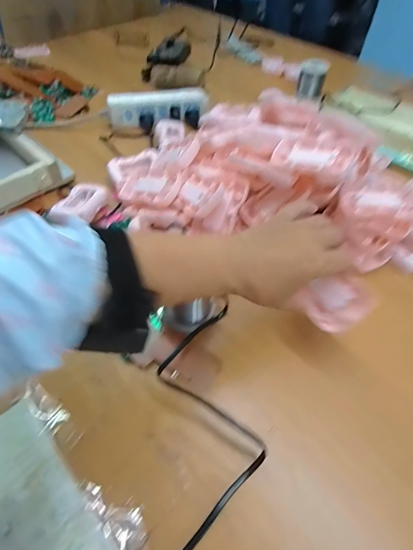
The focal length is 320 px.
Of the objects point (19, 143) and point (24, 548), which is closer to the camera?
point (24, 548)

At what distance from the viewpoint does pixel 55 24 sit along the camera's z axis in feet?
3.387

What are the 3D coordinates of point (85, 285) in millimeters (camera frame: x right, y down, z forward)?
(-69, 6, 180)

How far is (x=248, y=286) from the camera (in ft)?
0.789

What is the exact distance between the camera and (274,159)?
38.8cm

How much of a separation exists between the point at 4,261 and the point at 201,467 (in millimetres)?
224

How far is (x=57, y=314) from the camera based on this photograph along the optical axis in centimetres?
17.2

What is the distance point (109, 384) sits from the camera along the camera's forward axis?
0.308m

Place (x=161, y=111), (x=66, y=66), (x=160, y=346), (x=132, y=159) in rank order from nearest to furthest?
(x=160, y=346) < (x=132, y=159) < (x=161, y=111) < (x=66, y=66)

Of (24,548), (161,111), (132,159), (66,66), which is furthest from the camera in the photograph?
(66,66)

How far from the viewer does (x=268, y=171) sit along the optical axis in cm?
39.1

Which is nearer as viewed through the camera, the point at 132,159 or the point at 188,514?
the point at 188,514

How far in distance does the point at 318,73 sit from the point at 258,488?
79.0 cm

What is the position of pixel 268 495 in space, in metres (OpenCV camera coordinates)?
(0.051, 0.181, 0.261)

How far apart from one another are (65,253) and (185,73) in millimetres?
686

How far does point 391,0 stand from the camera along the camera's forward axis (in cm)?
171.3

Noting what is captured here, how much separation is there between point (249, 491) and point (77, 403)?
171 millimetres

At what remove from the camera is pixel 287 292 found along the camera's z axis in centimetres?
25.9

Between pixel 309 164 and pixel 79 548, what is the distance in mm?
404

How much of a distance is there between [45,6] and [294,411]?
131.0 cm

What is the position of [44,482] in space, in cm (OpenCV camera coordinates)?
(-13.0, 16.6, 25.4)

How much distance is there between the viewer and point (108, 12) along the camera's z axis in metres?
1.022

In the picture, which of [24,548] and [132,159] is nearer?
[24,548]
